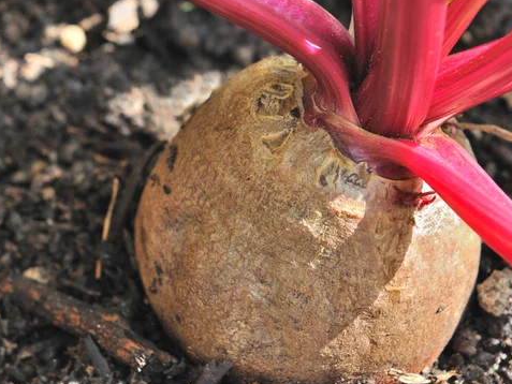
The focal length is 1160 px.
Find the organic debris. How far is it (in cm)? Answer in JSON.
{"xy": [88, 323], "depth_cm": 26.6}
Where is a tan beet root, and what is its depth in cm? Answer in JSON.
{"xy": [296, 247], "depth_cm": 23.4}
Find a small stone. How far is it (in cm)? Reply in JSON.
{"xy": [498, 292], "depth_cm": 26.9}
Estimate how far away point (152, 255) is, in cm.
25.8
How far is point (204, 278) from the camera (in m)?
0.244
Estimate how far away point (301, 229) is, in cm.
23.3
